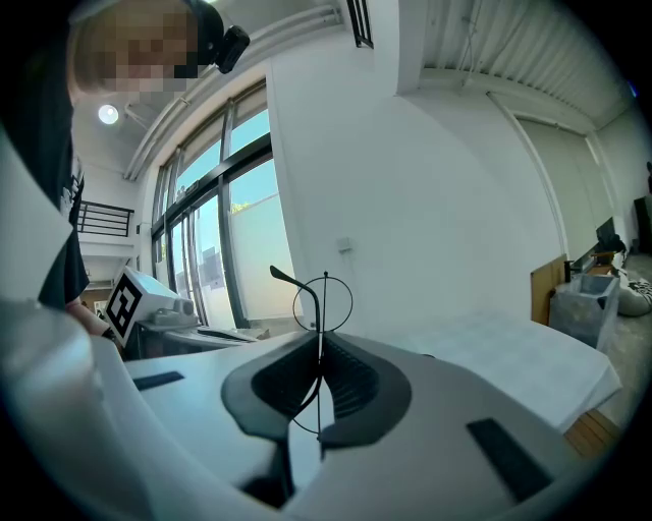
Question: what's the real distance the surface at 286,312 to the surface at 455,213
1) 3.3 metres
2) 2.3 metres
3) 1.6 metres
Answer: 3

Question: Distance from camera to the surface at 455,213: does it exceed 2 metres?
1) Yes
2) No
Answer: 2

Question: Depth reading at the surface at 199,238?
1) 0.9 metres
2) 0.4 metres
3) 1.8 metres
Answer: 3

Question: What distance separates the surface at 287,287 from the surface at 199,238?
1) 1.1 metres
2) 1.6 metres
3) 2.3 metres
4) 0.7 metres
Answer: 2

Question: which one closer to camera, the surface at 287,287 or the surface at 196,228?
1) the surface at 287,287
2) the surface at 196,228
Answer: 1

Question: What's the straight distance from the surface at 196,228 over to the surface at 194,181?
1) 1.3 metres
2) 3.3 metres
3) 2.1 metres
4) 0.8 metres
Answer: 4

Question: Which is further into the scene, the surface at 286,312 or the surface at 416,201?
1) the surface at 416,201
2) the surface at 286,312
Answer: 2

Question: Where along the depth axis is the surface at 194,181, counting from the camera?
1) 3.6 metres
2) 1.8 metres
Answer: 2

